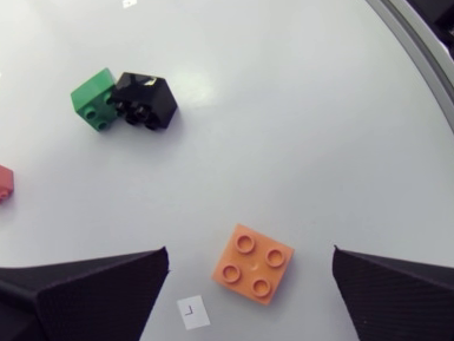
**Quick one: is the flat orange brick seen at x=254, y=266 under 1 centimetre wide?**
Nope

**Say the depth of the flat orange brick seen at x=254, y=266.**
0.127 metres.

